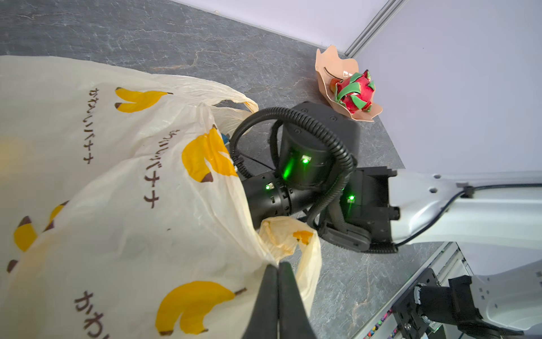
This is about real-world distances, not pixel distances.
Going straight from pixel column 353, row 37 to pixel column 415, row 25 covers 0.21 metres.
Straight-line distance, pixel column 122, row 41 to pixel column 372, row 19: 0.80 metres.
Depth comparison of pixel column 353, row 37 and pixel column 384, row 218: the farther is pixel column 353, row 37.
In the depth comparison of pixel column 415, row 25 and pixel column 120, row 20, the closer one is pixel column 120, row 20.
